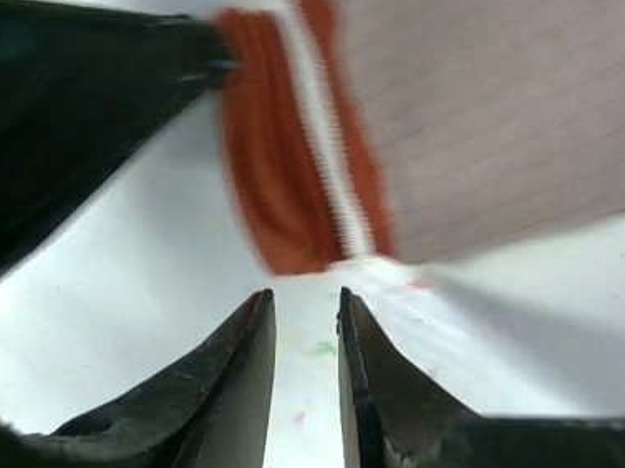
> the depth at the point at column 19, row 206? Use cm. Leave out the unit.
14.3
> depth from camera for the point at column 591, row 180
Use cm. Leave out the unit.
13.8
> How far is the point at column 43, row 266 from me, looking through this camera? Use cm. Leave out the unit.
27.4
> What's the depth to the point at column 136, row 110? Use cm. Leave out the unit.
15.3
